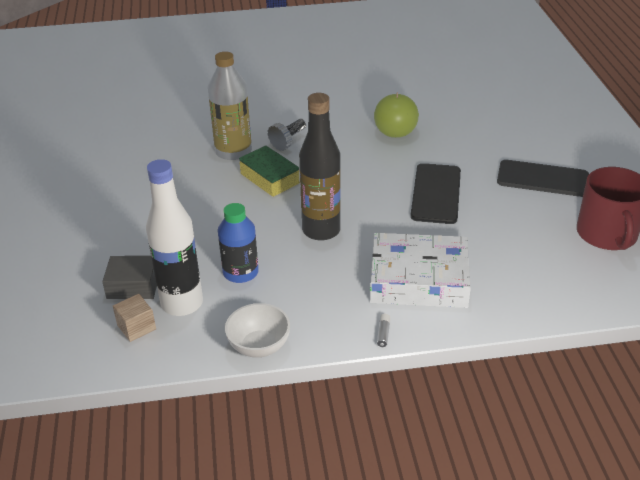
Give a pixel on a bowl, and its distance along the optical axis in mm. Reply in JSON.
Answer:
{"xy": [257, 329], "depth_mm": 1146}

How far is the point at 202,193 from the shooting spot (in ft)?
4.578

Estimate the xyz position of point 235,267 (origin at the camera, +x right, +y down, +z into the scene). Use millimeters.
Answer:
(-120, 39, 1207)

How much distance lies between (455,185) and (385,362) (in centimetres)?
39.1

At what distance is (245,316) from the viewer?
1142 mm

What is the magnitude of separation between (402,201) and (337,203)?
5.78 inches

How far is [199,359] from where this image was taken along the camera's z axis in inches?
43.83

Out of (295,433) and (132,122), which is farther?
(295,433)

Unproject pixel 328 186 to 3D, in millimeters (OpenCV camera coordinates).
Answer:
(12, -78, 1235)

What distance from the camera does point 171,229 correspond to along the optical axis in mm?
1085

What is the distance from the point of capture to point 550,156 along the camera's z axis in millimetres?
1459

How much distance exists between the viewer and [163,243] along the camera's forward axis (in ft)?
3.587

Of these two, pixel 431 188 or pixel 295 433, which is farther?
pixel 295 433

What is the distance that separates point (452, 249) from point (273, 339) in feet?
0.953

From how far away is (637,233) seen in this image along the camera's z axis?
126.3 cm

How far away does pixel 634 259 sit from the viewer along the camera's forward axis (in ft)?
4.100

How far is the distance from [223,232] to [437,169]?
1.390 feet

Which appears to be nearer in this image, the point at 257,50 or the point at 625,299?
the point at 625,299
